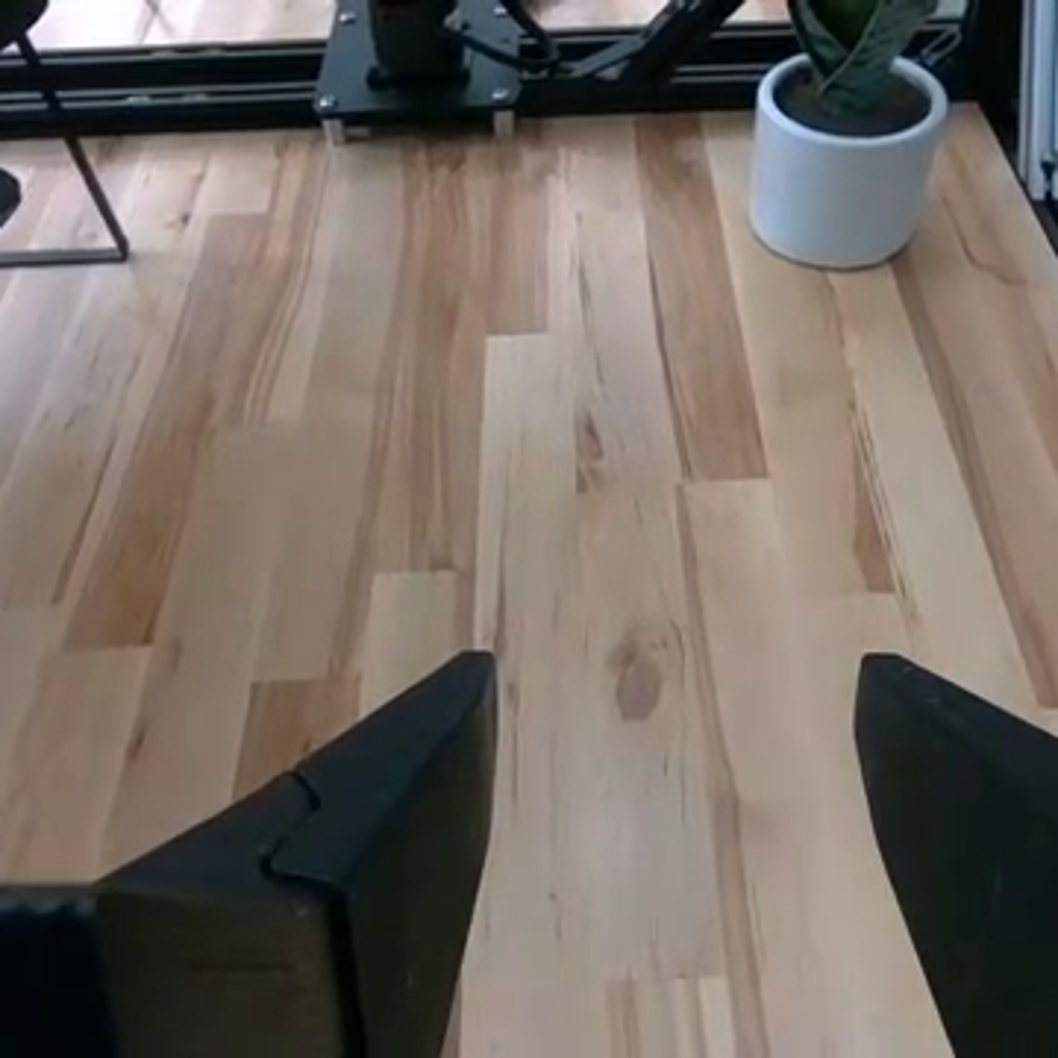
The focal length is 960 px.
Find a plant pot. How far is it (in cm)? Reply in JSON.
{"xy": [841, 186], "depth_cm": 48.1}
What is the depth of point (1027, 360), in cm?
48.1
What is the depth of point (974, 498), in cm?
42.9
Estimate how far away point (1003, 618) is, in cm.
39.3
